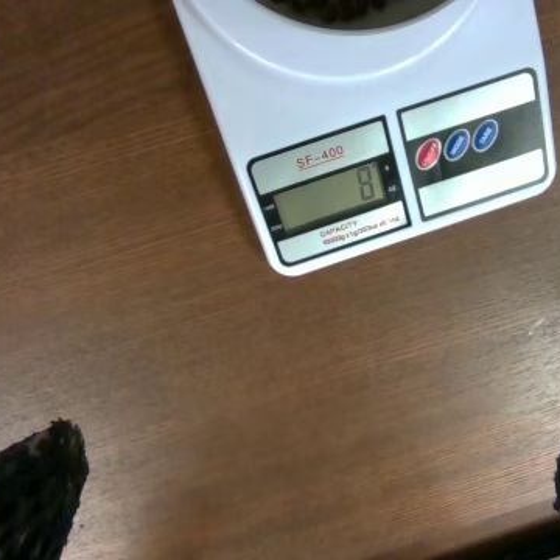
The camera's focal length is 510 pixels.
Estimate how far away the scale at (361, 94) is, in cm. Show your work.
True span ~ 15.2 cm
Edge pixels: (225, 142), (539, 36)
Span in the image = sqrt((539 - 225)**2 + (142 - 36)**2) = 331 px
Depth = focal length * true span / span in the image = 510 * 15.2 / 331 = 23.4 cm
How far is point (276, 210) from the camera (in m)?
0.243
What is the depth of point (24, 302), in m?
0.262
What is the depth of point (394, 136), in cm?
23.7
